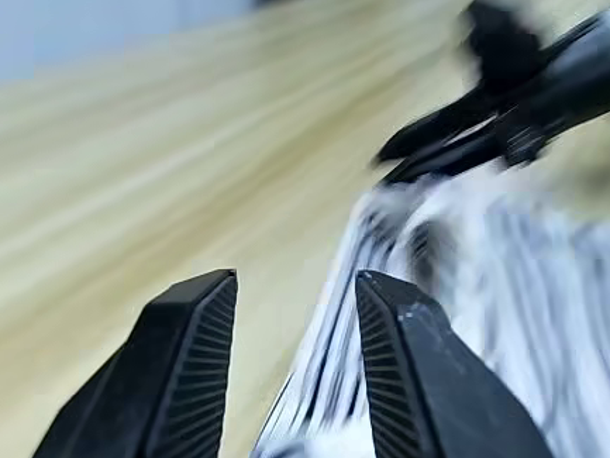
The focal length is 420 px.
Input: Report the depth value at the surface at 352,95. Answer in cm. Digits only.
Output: 55
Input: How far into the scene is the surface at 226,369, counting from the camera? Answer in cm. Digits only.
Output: 9
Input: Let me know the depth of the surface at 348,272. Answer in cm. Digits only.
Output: 25
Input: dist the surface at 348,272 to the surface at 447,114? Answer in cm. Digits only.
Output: 13
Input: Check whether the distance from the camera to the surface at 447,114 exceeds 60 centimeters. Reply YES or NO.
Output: NO.
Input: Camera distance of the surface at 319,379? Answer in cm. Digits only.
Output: 19
